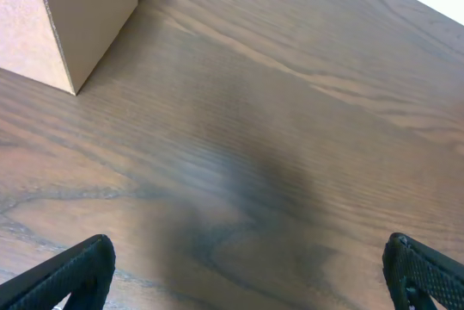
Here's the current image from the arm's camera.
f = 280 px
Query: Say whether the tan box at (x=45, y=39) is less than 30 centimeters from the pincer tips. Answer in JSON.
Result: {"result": true}
